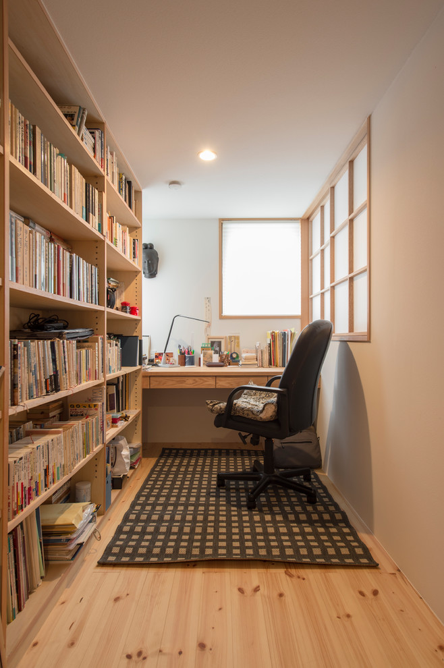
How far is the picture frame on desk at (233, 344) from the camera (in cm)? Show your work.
Opposite edges: (233, 335), (233, 352)
Physical span ≈ 17.0 cm
Span in the image = 352 - 335 = 17 px
Focal length ≈ 360 px
Depth = focal length × physical span / span in the image = 360 × 17.0 / 17 = 360.0 cm
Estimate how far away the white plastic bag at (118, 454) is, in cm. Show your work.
Opposite edges: (119, 435), (121, 475)
Physical span ≈ 26.0 cm
Span in the image = √((121 - 119)² + (475 - 435)²) = 40 px
Depth = focal length × physical span / span in the image = 360 × 26.0 / 40 = 234.0 cm
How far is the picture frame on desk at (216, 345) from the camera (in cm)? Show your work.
Opposite edges: (206, 339), (226, 339)
Physical span ≈ 19.6 cm
Span in the image = 226 - 206 = 20 px
Depth = focal length × physical span / span in the image = 360 × 19.6 / 20 = 352.8 cm
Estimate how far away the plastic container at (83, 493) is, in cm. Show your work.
Opposite edges: (83, 481), (83, 502)
Physical span ≈ 11.3 cm
Span in the image = 502 - 481 = 21 px
Depth = focal length × physical span / span in the image = 360 × 11.3 / 21 = 193.7 cm
